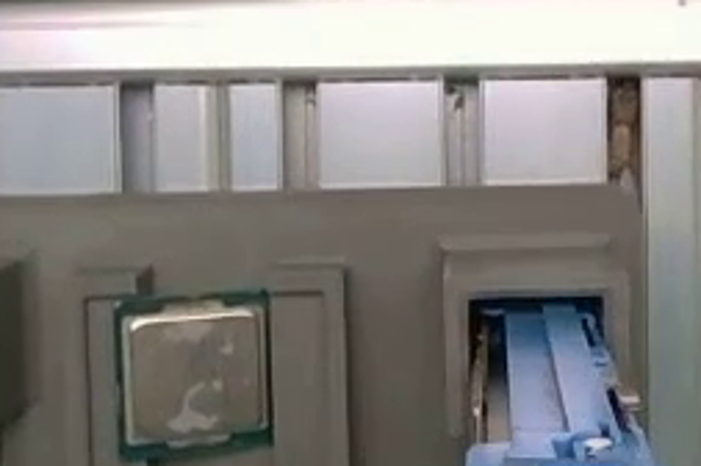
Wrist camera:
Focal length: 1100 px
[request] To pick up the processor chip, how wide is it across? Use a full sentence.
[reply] The breadth of the processor chip is about 33 millimetres.
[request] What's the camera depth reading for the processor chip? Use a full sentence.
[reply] Looking through the camera, the processor chip is about 254 millimetres away.
